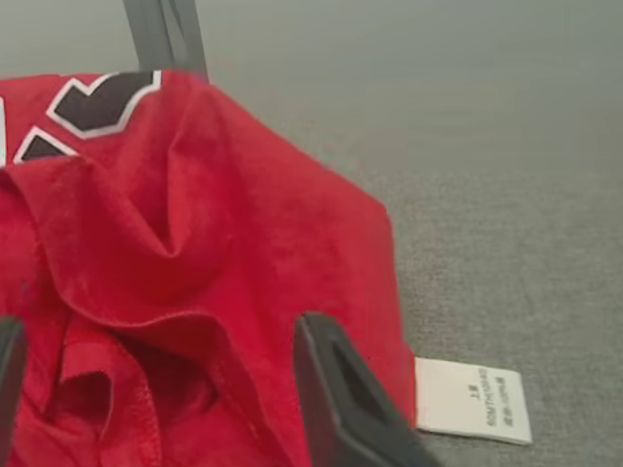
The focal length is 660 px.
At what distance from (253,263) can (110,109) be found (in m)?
0.073

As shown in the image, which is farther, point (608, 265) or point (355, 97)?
point (355, 97)

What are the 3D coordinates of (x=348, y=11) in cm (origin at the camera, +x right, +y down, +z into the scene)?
(3.0, -21.4, 68.0)

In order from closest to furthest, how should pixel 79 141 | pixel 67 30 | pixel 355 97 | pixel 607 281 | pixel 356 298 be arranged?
pixel 356 298 → pixel 79 141 → pixel 607 281 → pixel 355 97 → pixel 67 30

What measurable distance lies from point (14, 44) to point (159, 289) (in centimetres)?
62.1

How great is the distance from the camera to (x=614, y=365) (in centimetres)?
22.0

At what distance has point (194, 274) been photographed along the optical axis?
19.6 cm

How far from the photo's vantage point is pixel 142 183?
0.680 ft

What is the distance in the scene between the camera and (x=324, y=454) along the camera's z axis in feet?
0.289

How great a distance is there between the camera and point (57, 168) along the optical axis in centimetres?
17.9

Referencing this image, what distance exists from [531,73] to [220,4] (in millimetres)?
375

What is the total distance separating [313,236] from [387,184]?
11.2cm

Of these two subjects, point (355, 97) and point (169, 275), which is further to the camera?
point (355, 97)

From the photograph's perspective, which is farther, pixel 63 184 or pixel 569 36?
pixel 569 36

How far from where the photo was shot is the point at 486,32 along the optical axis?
27.17 inches

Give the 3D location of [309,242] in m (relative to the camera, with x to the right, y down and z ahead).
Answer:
(-0.002, 0.003, 0.205)

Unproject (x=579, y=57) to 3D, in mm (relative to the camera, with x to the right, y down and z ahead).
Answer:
(241, -163, 703)

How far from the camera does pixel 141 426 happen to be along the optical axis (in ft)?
0.548

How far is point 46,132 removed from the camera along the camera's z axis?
0.218 metres

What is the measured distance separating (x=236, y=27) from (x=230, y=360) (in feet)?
1.878

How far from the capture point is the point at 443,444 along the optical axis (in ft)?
0.646

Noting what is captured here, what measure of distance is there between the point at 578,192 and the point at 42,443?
9.00 inches

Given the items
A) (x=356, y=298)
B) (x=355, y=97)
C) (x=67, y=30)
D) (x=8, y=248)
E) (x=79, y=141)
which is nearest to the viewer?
(x=8, y=248)
